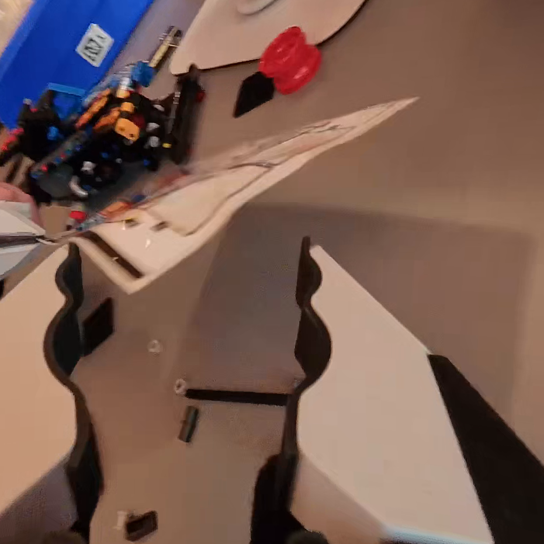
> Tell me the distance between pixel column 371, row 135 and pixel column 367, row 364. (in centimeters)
16.2cm
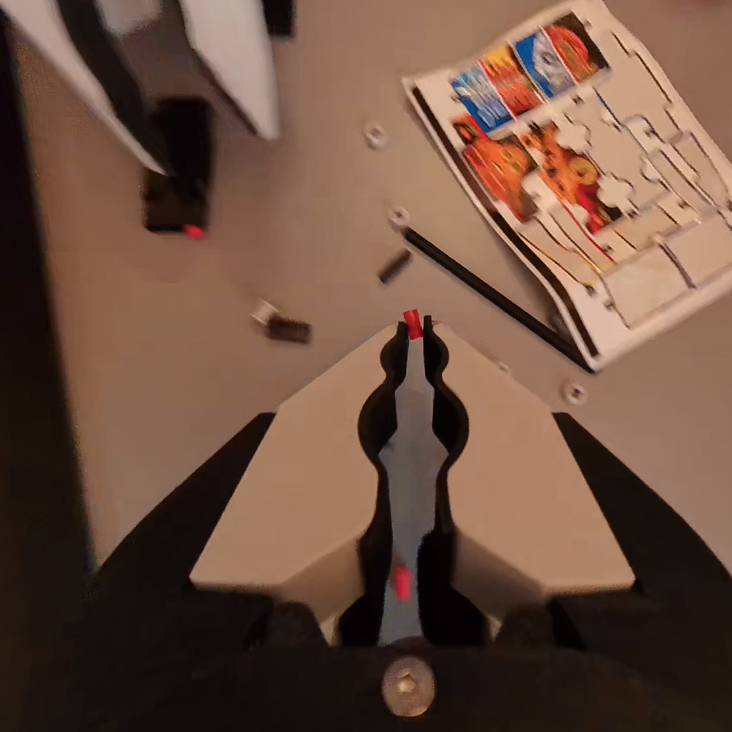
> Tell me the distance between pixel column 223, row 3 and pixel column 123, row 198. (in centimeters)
10.1cm
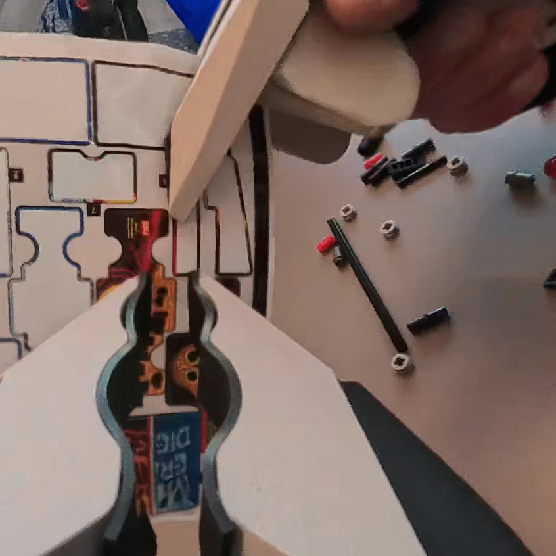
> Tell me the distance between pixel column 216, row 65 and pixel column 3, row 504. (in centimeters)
11.9cm
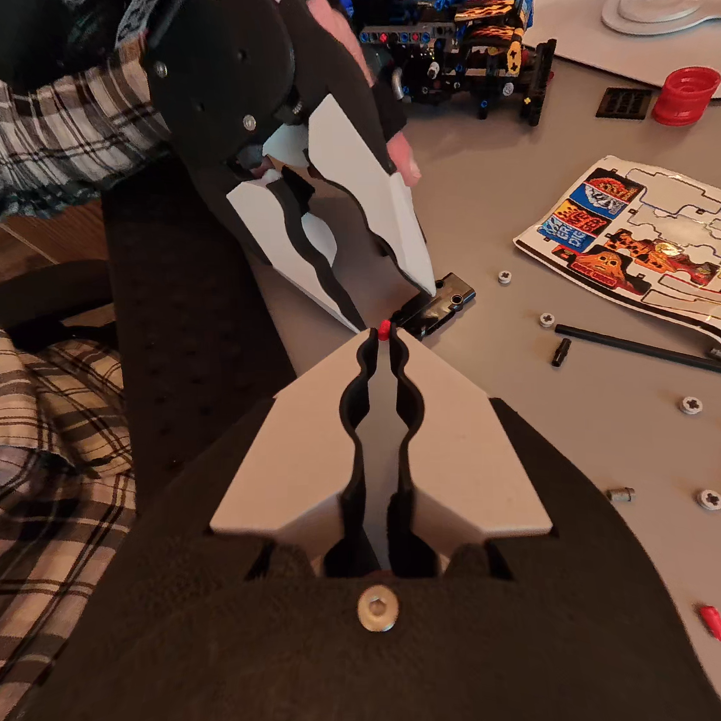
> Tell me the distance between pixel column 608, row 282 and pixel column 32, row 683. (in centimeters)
39.2cm
